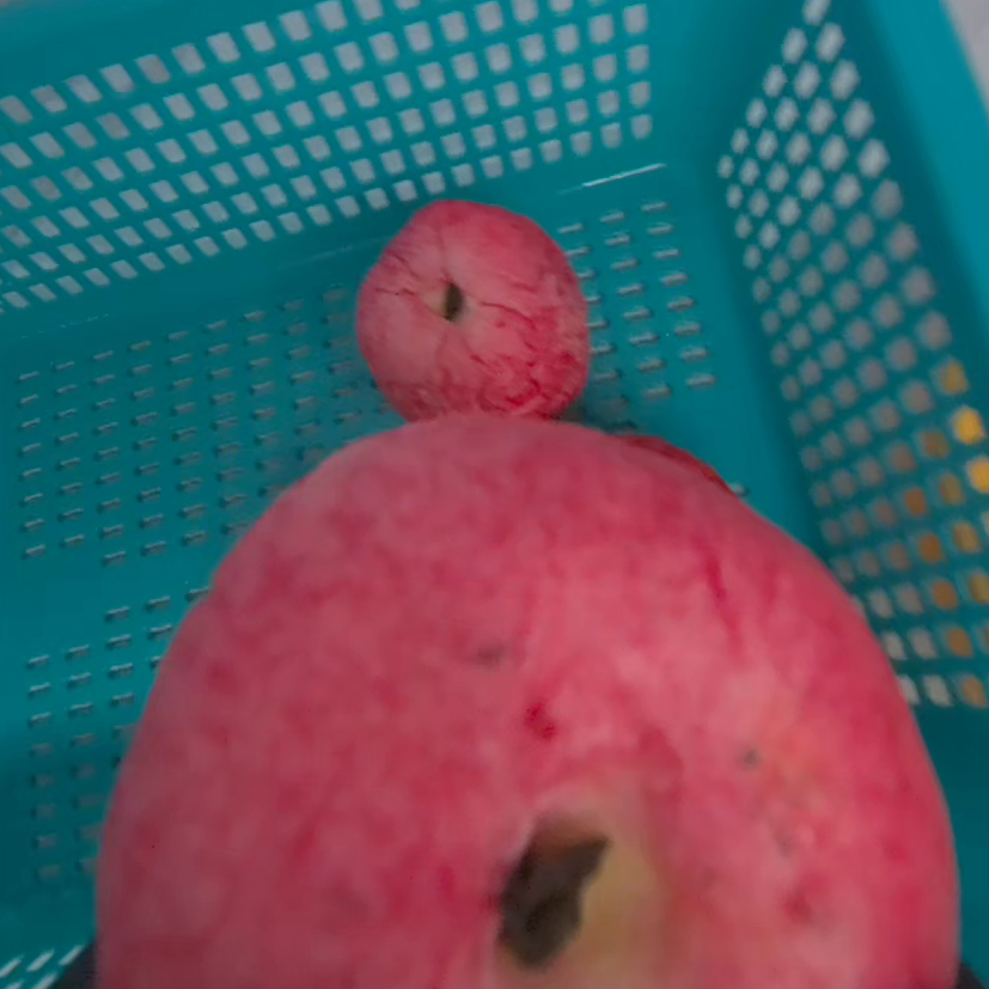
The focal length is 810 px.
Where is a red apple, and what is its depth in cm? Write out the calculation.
Pixel: (443, 648)
Endpoints: (120, 776), (933, 776)
Span in the image = 933 − 120 = 813 px
True span ≈ 6.4 cm
Distance from the camera = focal length × true span ÷ span in the image = 810 × 6.4 ÷ 813 = 6.4 cm
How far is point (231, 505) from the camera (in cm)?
28.5
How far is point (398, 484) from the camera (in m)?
0.067
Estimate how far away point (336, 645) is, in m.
0.061
